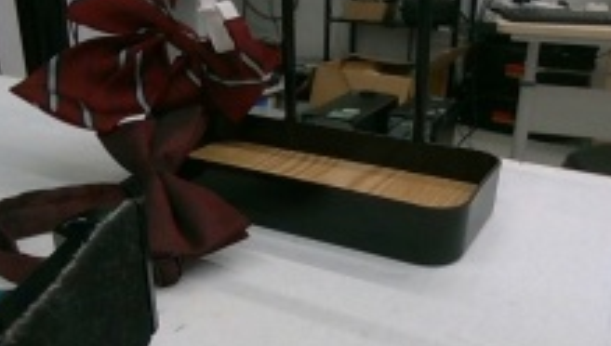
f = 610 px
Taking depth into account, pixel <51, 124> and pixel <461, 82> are 246.9 centimetres apart.
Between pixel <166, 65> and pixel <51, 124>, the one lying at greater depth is pixel <51, 124>.
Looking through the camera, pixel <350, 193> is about 28.5 centimetres away.
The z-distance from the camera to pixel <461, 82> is 276.6 centimetres.
